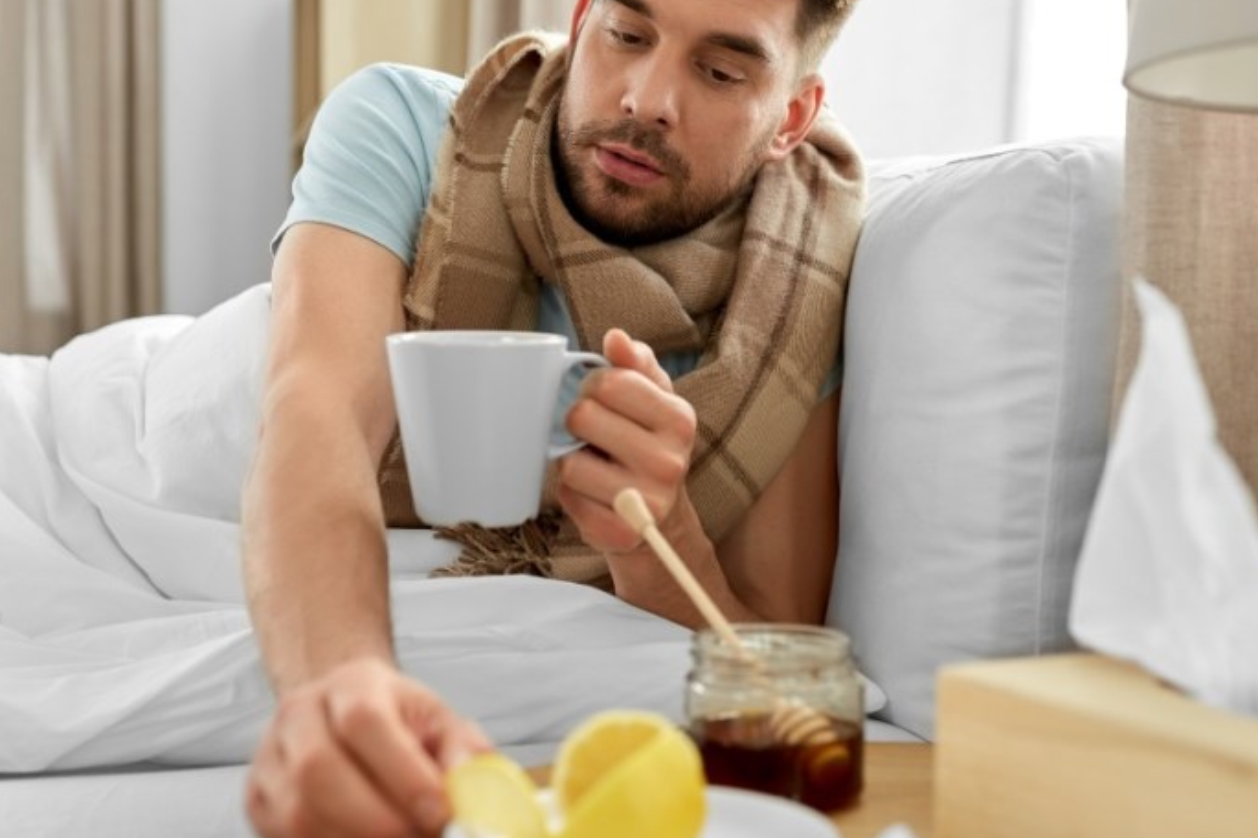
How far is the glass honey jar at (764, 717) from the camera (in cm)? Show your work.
Opposite edges: (817, 626), (817, 810)
True span ≈ 9.1 cm
Span in pixels = 810 − 626 = 184 px
Focal length ≈ 1680 px
Distance = focal length × true span / span in pixels = 1680 × 9.1 / 184 = 83.1 cm
